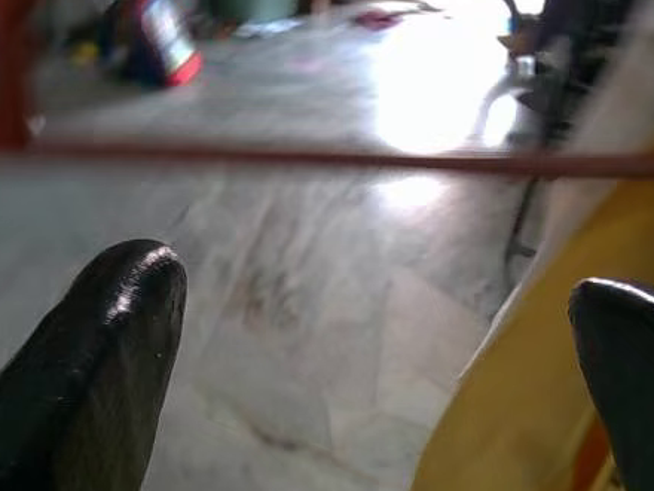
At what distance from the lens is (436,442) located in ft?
0.979

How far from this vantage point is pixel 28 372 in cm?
6.4

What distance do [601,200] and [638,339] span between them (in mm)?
165

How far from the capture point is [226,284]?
1.195 metres

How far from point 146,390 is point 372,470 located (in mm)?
884

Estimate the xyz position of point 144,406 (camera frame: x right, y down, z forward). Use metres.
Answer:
(-0.025, 0.022, 0.083)

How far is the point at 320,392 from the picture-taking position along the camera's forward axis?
1.004 metres

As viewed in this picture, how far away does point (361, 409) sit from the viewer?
0.985 meters

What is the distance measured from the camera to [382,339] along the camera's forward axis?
1.121m

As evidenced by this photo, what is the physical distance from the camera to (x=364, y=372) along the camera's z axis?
104.8 centimetres

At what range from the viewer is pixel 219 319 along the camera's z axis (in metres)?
1.116

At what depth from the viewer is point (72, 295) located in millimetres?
79

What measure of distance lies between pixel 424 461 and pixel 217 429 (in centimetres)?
68.3

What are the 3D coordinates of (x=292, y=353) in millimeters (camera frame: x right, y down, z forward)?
(-62, 192, 1067)

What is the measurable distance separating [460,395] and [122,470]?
23.2cm

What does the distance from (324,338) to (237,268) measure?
25.6cm

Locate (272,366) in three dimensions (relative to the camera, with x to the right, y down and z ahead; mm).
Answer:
(-93, 210, 1037)

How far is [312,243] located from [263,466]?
56.0 centimetres
